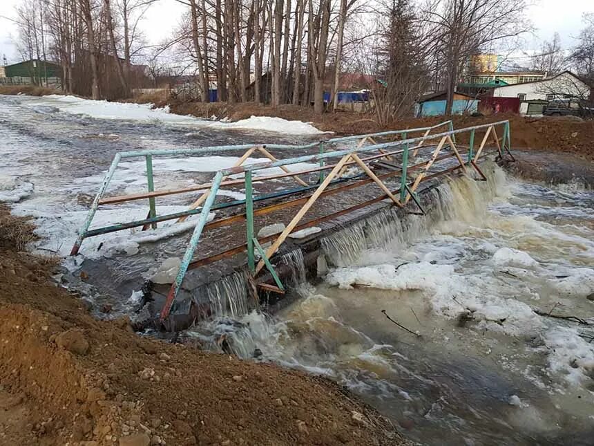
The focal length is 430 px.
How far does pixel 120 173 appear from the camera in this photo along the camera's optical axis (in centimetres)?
1016

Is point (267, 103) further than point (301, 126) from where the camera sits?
Yes

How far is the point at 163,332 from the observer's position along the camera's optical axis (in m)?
3.74

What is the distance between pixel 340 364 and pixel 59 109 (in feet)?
107

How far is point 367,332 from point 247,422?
8.00ft

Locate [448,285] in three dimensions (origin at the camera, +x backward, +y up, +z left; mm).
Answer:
(-5543, -796, -1941)

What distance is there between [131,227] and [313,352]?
8.11 ft

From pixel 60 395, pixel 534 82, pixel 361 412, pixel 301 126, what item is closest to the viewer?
pixel 60 395

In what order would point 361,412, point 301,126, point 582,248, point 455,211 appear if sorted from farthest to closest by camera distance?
point 301,126, point 455,211, point 582,248, point 361,412

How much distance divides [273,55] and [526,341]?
24.0 meters

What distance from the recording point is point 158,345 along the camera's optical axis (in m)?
3.13

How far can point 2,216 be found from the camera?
241 inches

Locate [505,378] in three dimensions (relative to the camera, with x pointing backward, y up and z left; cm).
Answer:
(-396, -142, -191)

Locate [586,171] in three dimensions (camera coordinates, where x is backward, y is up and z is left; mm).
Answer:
(-12484, 1474, -8355)

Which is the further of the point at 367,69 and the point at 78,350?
the point at 367,69

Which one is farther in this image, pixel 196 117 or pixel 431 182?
pixel 196 117

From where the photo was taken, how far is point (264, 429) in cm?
238

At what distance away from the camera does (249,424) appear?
2.37 meters

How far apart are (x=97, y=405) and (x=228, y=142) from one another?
14.5 metres

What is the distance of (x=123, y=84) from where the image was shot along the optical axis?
4369 cm

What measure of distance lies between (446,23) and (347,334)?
22.8 m

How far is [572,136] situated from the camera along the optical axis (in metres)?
15.7

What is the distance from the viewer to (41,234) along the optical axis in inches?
223
